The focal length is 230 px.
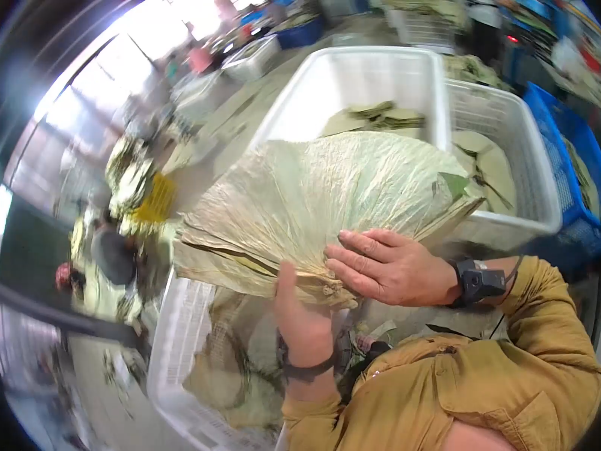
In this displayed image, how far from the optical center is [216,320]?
0.820m

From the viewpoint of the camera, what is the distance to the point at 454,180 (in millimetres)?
246

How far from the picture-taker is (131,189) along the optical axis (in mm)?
2340

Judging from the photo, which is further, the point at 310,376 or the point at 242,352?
the point at 242,352

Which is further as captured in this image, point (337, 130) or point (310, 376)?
point (337, 130)

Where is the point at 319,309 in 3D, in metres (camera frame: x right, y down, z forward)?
(0.024, 0.111, 0.289)

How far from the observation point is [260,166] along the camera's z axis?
0.372 metres

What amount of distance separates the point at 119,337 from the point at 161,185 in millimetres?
2010

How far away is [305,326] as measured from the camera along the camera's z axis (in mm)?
254

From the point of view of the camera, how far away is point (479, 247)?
97.9 cm

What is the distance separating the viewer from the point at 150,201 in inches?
90.73

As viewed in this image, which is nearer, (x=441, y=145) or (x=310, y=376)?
(x=310, y=376)

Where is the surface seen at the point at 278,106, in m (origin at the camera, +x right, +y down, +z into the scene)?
(-0.093, -0.477, 0.836)

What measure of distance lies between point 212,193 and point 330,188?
198 mm

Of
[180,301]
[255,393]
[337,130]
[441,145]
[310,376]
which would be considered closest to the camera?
[310,376]

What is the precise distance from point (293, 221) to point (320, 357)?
0.186m

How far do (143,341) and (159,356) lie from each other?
198.4 cm

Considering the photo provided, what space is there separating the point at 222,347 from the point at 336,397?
0.614 metres

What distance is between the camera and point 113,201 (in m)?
2.236

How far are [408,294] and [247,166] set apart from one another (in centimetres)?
31.8

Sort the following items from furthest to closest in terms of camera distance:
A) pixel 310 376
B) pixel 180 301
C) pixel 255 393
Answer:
pixel 180 301, pixel 255 393, pixel 310 376

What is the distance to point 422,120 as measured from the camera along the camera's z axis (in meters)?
1.034

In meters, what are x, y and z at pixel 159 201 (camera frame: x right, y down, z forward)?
(-1.753, -0.289, 2.469)
